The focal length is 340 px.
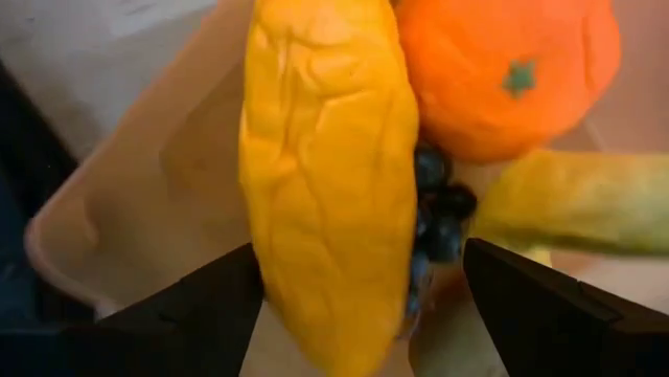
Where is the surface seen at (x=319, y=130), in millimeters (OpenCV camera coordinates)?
(-4, -14, 79)

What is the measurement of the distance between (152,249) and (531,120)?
184 millimetres

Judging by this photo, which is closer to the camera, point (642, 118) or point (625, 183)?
point (625, 183)

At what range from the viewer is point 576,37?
0.10m

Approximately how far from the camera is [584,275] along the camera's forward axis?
0.719 feet

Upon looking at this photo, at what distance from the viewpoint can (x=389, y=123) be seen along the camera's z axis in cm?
8.3

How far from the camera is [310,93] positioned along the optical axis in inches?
3.08

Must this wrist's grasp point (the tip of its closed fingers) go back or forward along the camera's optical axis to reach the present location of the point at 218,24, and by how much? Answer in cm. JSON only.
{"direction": "forward", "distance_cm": 2.4}

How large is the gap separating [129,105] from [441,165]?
133 millimetres

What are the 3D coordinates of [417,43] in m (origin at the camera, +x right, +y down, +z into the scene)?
(0.023, -0.043, 0.098)

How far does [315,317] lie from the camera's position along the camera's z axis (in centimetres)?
9.0

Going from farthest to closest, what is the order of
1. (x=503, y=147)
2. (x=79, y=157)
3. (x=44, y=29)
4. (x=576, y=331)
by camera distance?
(x=79, y=157) > (x=44, y=29) > (x=503, y=147) > (x=576, y=331)

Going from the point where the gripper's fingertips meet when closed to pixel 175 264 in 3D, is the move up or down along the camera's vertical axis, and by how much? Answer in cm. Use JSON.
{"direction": "down", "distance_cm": 2.1}

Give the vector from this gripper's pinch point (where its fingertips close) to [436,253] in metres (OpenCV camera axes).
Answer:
(0.026, 0.004, 0.014)

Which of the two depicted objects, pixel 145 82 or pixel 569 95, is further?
pixel 145 82

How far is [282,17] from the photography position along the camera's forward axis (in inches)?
3.03

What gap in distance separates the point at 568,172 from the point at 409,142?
0.182 ft

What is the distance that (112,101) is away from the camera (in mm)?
144

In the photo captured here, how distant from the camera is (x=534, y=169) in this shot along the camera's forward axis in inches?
4.23

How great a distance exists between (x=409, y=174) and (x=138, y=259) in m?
0.16

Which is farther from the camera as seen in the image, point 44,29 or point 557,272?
point 44,29

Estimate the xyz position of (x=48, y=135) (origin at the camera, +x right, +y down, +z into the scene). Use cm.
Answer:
(-12.6, -2.4, 14.6)

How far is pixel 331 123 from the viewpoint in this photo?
0.08m

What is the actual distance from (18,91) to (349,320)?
0.534 feet

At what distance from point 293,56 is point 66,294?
0.12m

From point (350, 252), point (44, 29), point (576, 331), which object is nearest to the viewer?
point (576, 331)

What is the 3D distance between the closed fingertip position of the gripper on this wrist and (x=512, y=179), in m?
0.05
